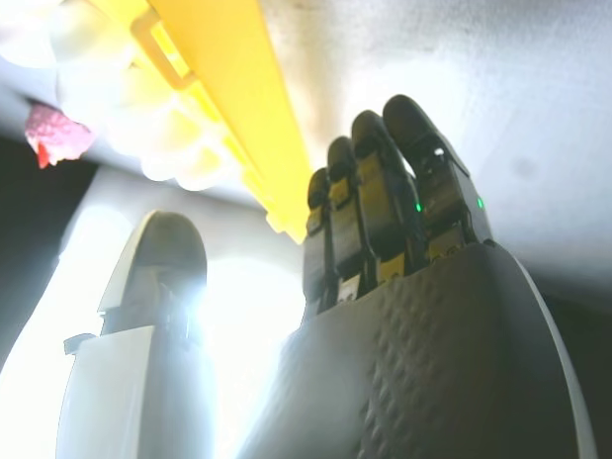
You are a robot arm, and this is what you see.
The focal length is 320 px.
Distance, the spot at (x=313, y=14) to the spot at (x=494, y=171) (inches)? Number only. Answer: 5.6
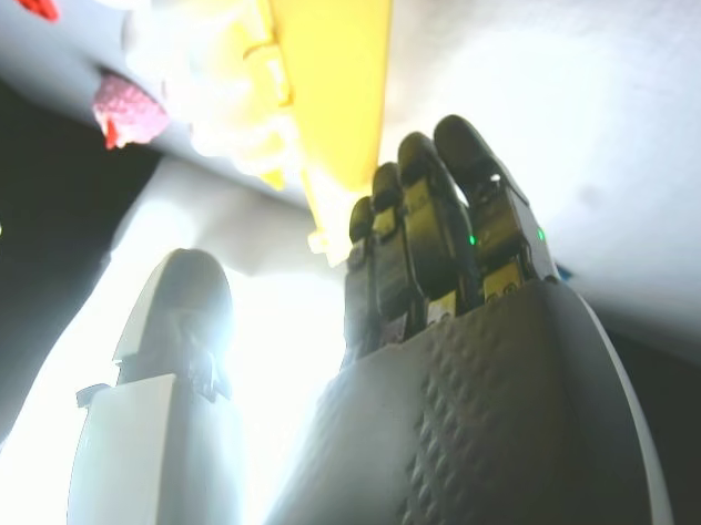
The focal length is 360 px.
Distance, the spot at (x=81, y=305) to the spot at (x=454, y=491) (inches)? Number only. Answer: 20.9
